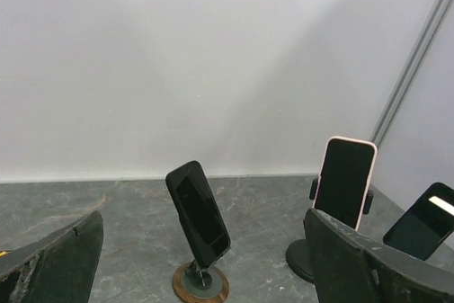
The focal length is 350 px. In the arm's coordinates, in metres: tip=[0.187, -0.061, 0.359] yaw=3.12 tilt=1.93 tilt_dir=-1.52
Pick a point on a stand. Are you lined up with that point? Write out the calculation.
Stand: at (203, 289)
Going straight down, the gripper lands: below the image
Error right in the image ≈ 0.061 m
Error up in the image ≈ 0.276 m
Image right, in the arm's axes = (cos(yaw), sin(yaw)) = (cos(3.12), sin(3.12)) = (-1.000, 0.022)
Image up, in the arm's axes = (-sin(yaw), cos(yaw)) = (-0.022, -1.000)
Move = error right × image right + error up × image up = 0.061 × (-1.000, 0.022) + 0.276 × (-0.022, -1.000) = (-0.067, -0.275) m
Target = tip + move = (0.187, -0.061) + (-0.067, -0.275) = (0.120, -0.336) m
Length of the move = √((-0.067)² + (-0.275)²) = 0.283 m
Lined up (within 0.02 m)? 0.283 ≥ 0.02, so no
